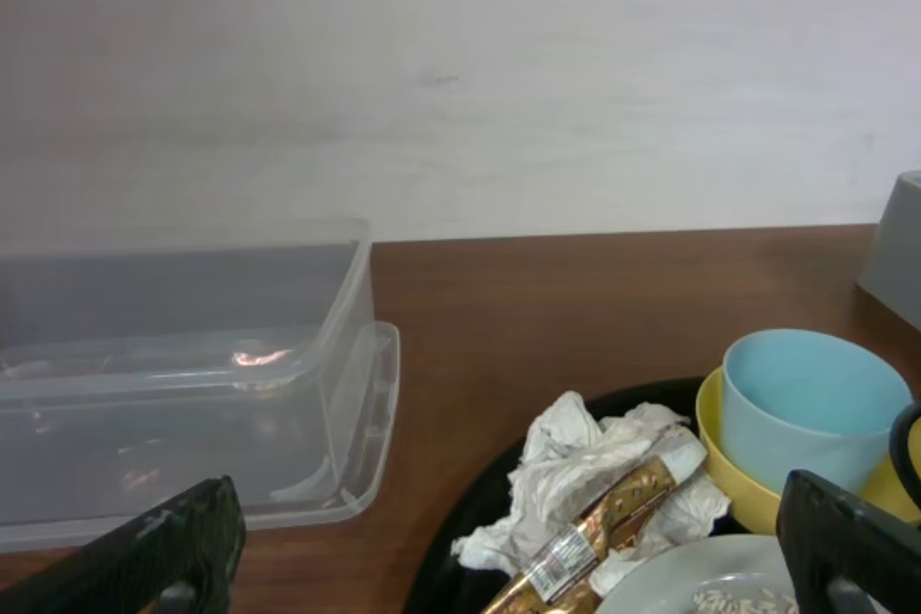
**right or left: where does the black round tray at x=454, y=589 have to go to get to the white plate at x=730, y=563?**
right

**In the photo, which way is away from the black round tray at x=454, y=589 for the gripper, vertically speaking?**
up

